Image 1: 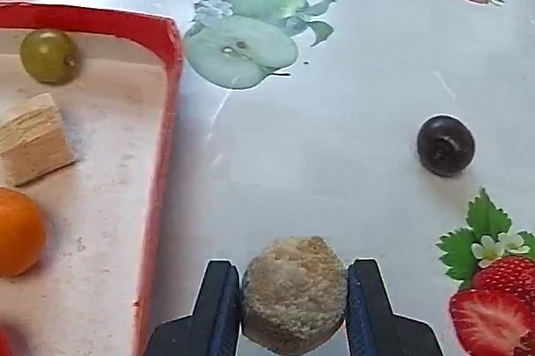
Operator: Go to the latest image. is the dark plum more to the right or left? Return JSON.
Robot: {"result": "right"}
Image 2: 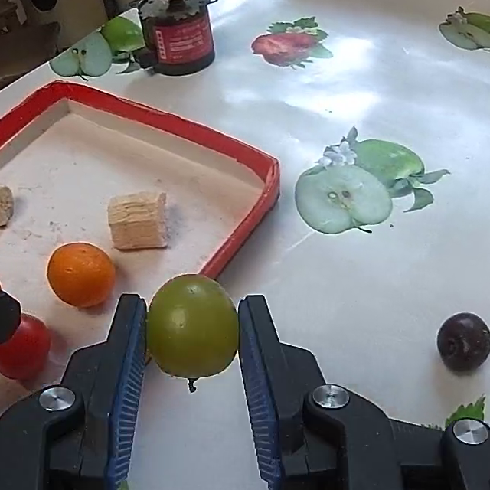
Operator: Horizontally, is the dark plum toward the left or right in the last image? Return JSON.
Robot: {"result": "right"}
